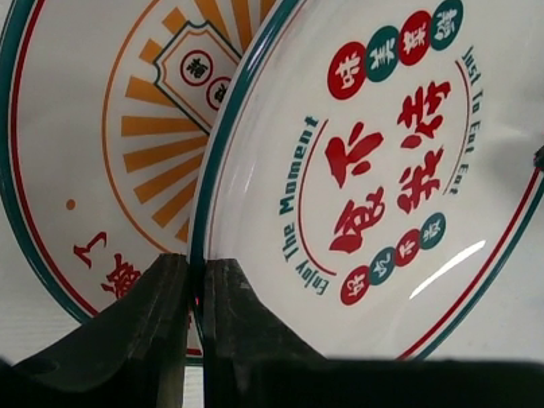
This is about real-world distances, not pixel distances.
Query: The point at (476, 249) and the point at (253, 232): distance?
Result: 0.133 m
Query: Which object, the point at (358, 105) or the point at (493, 183), has more distance to the camera?
Result: The point at (493, 183)
Query: In this image, which is closer: the point at (476, 249) or the point at (253, 232)?
Result: The point at (253, 232)
Query: how far away is the point at (30, 124) from the camera in this shot
Result: 0.174 m
